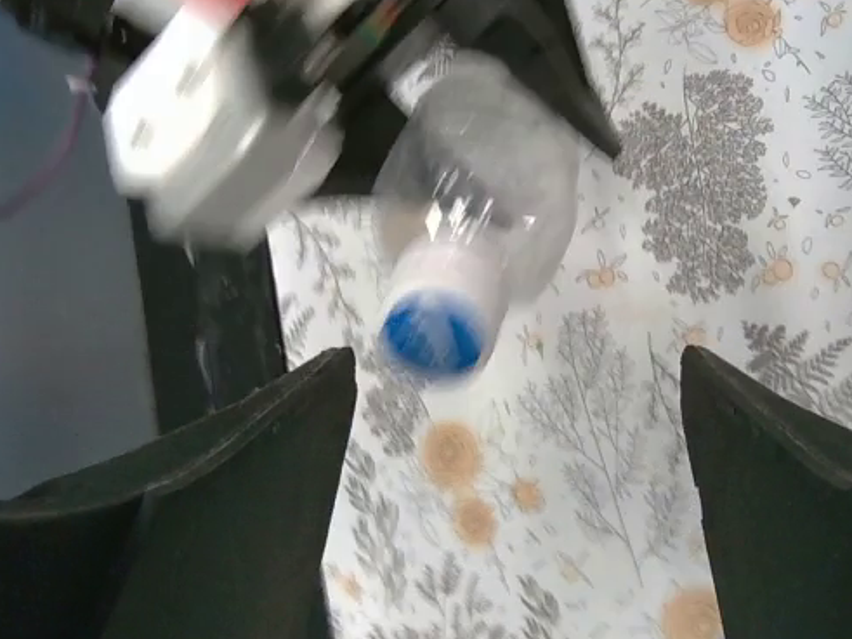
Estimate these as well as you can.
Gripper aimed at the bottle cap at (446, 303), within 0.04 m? Yep
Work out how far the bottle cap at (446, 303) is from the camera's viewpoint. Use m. 0.16
